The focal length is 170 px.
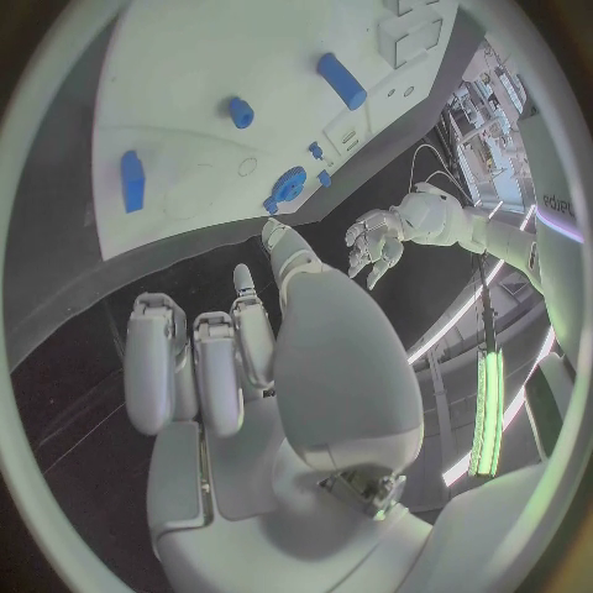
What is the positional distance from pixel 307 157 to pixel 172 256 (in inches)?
8.90

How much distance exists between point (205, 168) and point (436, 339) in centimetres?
280.0

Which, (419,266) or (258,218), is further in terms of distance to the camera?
(419,266)

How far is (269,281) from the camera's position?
3.227 feet

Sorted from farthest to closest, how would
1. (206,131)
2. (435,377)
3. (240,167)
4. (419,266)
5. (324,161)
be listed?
(435,377) > (419,266) > (324,161) > (240,167) > (206,131)

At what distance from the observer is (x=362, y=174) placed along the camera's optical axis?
49.5cm

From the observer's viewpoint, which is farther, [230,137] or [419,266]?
[419,266]

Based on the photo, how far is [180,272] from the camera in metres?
0.670

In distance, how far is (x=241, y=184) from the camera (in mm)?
178

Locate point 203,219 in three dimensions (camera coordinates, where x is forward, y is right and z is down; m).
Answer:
(0.183, -0.110, -0.077)

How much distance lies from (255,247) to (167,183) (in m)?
0.863

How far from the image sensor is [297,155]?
19.4cm

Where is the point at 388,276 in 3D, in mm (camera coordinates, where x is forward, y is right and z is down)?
(983, 640, -103)

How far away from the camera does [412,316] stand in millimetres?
1043

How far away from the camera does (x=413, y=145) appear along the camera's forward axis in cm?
47.7

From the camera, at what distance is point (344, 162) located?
30.7 cm

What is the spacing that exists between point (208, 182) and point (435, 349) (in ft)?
10.853

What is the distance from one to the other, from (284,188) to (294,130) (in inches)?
3.51

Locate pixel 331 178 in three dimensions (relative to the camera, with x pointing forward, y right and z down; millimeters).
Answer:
(356, 97, -226)

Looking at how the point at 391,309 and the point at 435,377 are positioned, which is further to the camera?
the point at 435,377

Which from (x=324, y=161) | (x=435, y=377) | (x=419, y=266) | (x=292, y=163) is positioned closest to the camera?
(x=292, y=163)

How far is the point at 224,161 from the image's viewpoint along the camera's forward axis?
129mm

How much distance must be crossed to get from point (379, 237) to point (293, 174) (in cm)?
18.3
